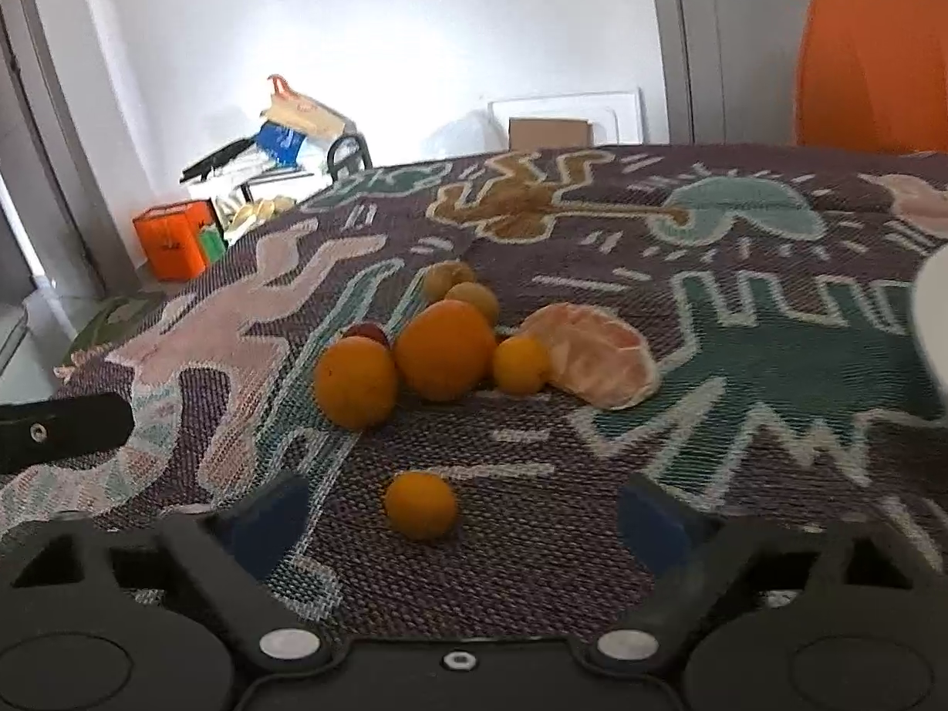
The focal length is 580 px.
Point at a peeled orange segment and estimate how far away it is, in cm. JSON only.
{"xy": [600, 358], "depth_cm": 23.1}
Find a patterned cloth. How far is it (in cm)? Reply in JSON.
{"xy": [763, 272], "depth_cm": 27.8}
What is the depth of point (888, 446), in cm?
16.7
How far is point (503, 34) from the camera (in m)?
1.556
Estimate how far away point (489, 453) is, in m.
0.220
